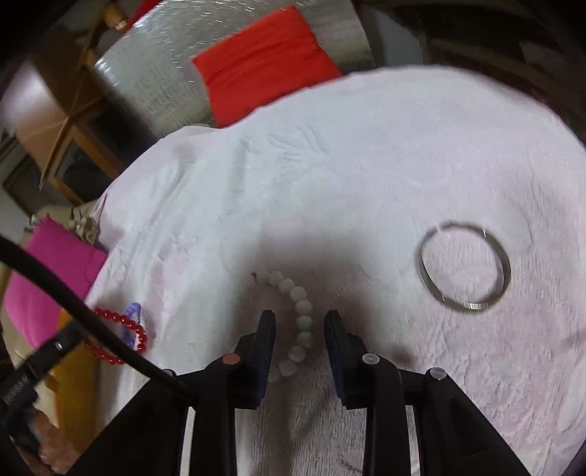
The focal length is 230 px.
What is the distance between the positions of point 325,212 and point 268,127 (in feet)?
0.83

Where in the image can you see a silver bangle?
[465,265]

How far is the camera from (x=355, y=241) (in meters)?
0.14

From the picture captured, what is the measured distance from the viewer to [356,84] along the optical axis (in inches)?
12.48

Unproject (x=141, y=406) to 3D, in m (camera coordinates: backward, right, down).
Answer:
(-0.046, -0.048, 0.047)

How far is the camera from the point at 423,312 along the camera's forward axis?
10.4cm

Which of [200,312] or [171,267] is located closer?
[200,312]

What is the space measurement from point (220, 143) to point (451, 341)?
1.550 ft

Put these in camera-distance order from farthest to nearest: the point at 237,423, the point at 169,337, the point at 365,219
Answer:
the point at 169,337 > the point at 365,219 > the point at 237,423

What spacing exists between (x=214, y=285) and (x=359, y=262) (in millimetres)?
116

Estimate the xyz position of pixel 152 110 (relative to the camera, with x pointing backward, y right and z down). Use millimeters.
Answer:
(-655, -605, -619)

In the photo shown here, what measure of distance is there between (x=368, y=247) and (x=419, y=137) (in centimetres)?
13.9

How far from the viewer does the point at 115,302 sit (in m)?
0.26

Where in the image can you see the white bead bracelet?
[299, 322]

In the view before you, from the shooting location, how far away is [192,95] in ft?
2.13

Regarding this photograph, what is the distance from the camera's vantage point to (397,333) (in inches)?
4.12

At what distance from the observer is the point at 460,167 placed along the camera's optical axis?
5.43 inches

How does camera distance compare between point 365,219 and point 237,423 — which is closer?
point 237,423

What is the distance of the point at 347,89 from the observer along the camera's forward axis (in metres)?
0.31
